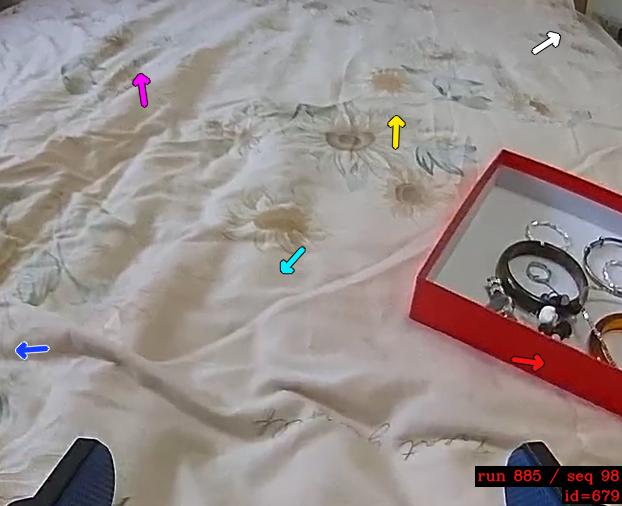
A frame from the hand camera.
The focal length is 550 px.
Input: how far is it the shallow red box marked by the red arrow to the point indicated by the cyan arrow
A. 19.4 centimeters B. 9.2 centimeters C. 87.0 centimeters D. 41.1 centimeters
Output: A.
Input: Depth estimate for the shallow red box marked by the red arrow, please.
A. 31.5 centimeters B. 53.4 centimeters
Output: A.
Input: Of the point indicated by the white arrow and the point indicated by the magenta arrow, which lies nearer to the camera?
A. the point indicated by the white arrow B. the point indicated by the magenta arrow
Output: B.
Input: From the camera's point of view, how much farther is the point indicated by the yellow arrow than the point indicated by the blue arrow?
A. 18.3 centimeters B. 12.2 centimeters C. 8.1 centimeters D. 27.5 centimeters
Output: D.
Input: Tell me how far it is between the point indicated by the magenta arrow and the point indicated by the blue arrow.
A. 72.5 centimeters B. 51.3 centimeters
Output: B.
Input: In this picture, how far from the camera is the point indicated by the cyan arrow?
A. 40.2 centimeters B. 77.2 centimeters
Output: A.
